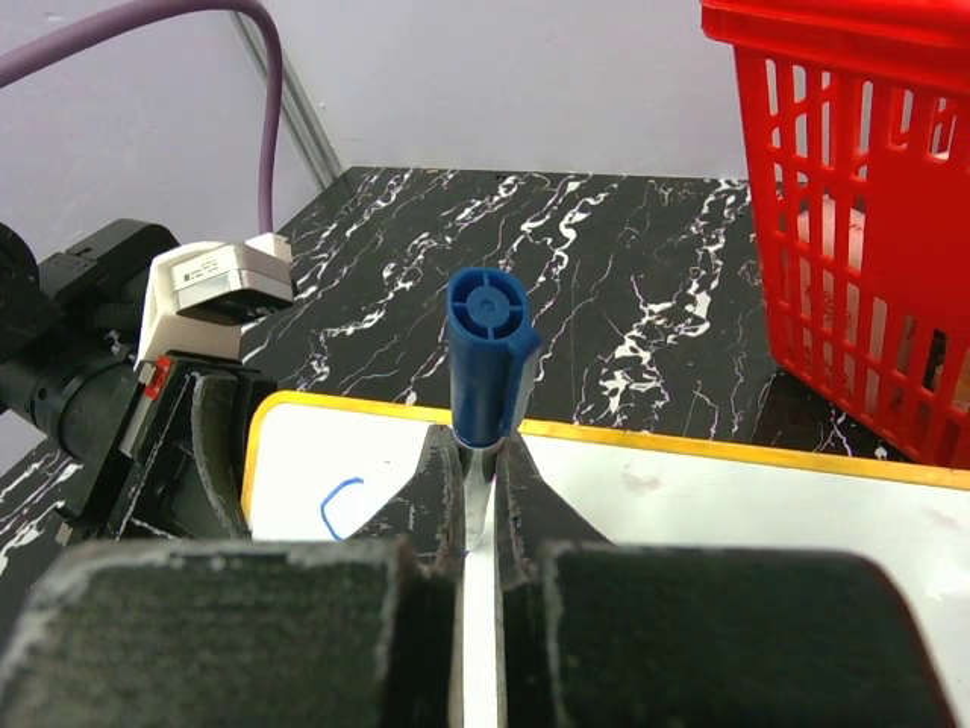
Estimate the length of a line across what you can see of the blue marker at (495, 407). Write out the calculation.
Real size ≈ 1.2 cm
Opposite edges: (452, 409), (525, 406)
Size in pixels = √((525 − 452)² + (409 − 406)²) = 73 px
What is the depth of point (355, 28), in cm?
65.2
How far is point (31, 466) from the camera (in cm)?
53.9
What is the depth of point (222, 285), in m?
0.264
